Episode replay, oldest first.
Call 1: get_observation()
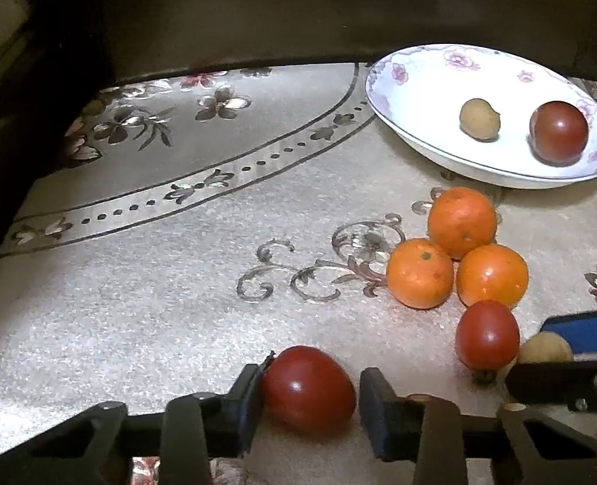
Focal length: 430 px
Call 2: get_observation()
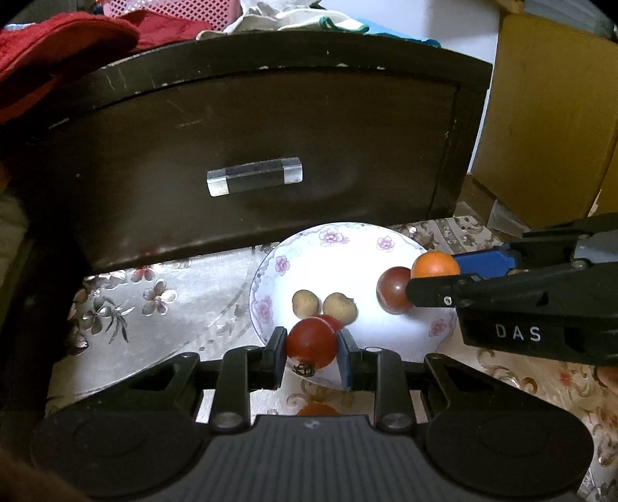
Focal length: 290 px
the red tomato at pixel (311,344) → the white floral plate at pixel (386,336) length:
12 cm
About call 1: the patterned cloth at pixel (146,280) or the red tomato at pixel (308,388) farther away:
the patterned cloth
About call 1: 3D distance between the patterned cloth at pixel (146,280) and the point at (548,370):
18 cm
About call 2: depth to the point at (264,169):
25 cm
